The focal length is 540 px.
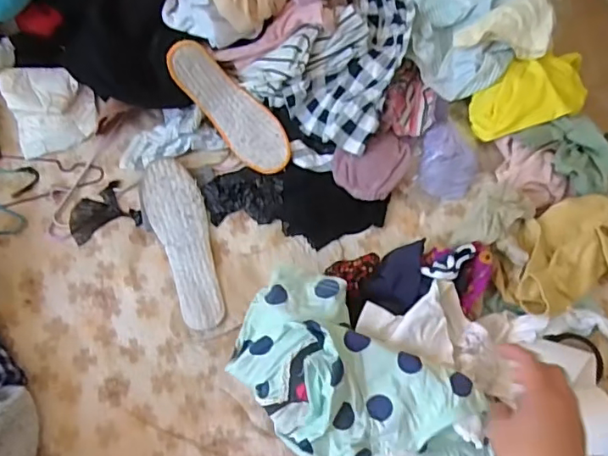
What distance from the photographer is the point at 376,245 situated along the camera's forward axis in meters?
0.748

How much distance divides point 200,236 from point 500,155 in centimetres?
43.9

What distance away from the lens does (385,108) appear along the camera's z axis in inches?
30.34

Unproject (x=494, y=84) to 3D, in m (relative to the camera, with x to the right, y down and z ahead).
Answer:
(0.271, -0.204, 0.785)

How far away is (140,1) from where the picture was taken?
0.727 meters

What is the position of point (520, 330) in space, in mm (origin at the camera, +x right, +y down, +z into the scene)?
(259, 124, 664)

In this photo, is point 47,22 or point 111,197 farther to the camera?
point 47,22

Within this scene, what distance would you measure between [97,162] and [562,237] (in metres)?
0.645

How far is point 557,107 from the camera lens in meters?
0.761

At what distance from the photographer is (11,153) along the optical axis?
0.790 metres

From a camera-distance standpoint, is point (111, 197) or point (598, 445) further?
point (111, 197)

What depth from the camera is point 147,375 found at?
67.6 centimetres

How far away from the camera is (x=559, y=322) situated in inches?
26.79

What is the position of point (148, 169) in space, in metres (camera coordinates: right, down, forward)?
(-0.224, -0.085, 0.772)

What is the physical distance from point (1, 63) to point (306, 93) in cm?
46.6

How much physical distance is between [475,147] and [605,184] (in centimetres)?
17.0

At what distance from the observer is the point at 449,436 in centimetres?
59.7

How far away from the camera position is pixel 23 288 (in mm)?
713

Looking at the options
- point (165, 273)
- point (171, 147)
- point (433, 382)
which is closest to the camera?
point (433, 382)

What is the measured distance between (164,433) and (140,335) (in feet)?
0.417

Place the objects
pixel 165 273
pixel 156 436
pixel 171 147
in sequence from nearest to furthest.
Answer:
pixel 156 436, pixel 165 273, pixel 171 147

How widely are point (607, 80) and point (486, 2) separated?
82.2cm

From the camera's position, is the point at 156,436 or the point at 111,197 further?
the point at 111,197
